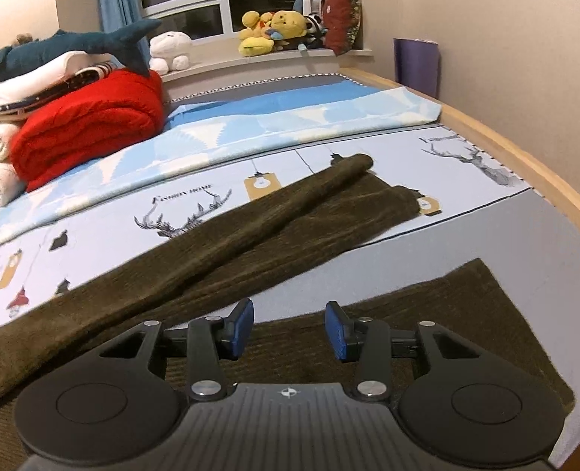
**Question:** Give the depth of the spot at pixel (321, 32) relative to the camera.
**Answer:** Maybe 117.9 cm.

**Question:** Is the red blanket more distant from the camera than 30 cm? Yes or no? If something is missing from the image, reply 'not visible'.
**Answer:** Yes

